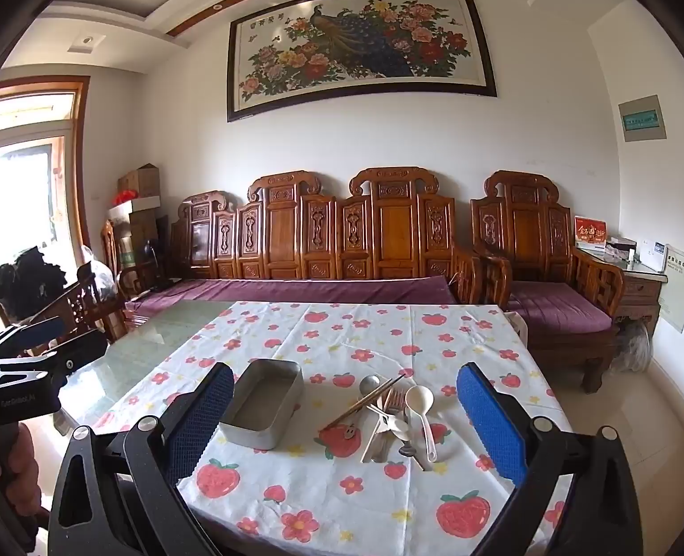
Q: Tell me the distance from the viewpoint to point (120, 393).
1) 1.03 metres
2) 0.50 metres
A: 2
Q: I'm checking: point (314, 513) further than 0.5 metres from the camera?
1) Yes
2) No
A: 2
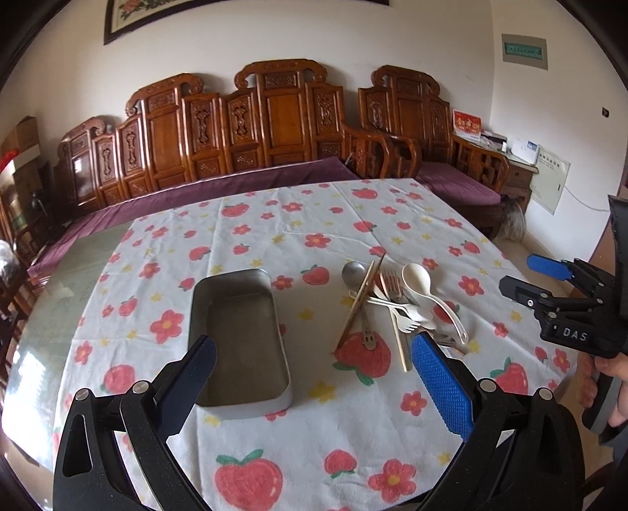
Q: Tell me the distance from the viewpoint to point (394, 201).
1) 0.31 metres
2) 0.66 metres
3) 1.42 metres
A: 2
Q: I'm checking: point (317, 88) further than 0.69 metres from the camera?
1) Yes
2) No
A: 1
